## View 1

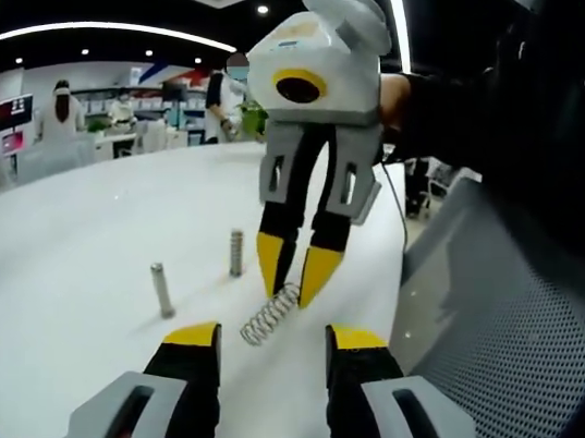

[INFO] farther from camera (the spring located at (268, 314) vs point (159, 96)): point (159, 96)
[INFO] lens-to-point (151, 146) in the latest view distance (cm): 253.3
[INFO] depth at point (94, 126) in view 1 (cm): 262.6
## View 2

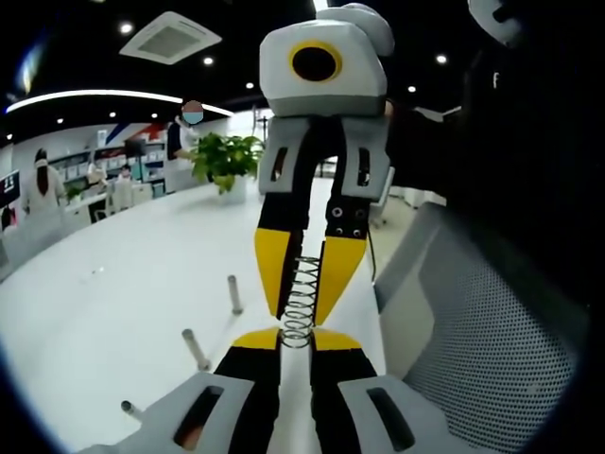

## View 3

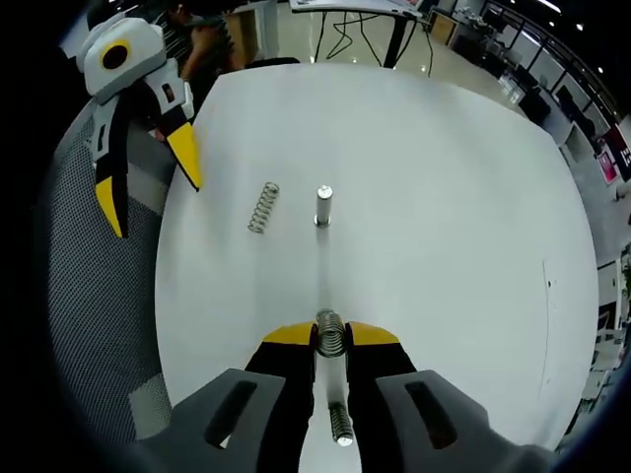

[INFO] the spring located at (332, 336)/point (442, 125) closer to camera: spring located at (332, 336)
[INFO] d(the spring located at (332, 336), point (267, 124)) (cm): 26.5
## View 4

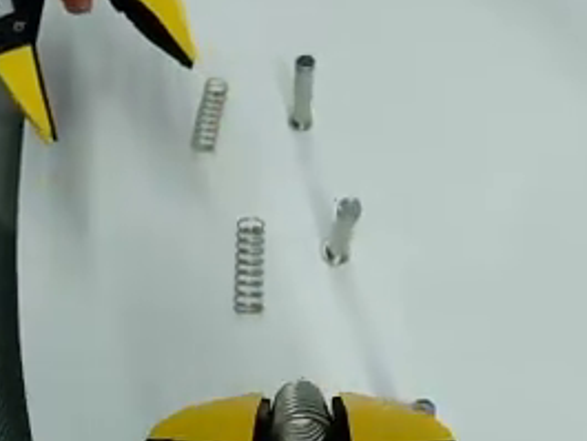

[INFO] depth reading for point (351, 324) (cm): 25.0
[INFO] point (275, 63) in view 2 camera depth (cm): 8.2
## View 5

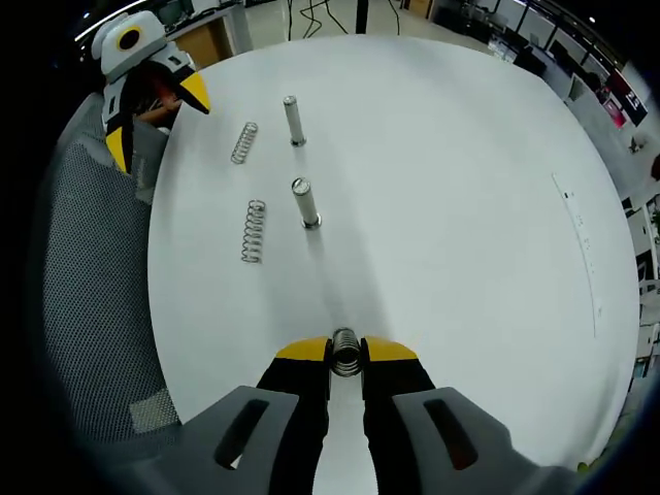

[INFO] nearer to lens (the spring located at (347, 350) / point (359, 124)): spring located at (347, 350)
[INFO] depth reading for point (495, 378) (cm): 13.4
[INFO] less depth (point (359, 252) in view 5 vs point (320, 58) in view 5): point (359, 252) in view 5
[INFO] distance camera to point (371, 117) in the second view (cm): 11.0
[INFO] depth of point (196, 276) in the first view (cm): 24.6
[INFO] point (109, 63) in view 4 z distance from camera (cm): 33.0
